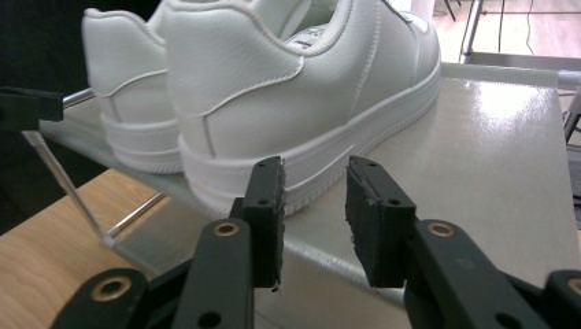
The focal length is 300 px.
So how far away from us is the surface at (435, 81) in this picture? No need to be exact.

9 inches

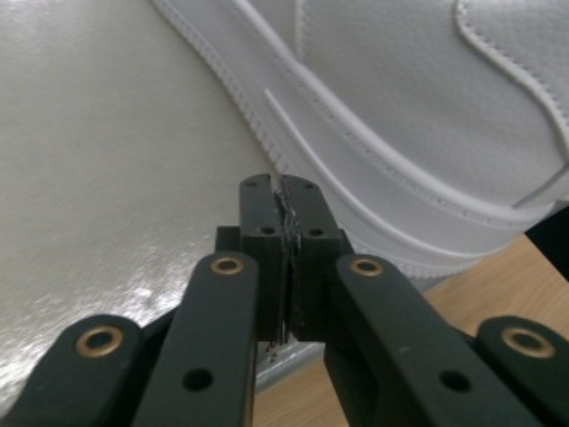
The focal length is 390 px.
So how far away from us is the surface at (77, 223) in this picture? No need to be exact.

12 inches

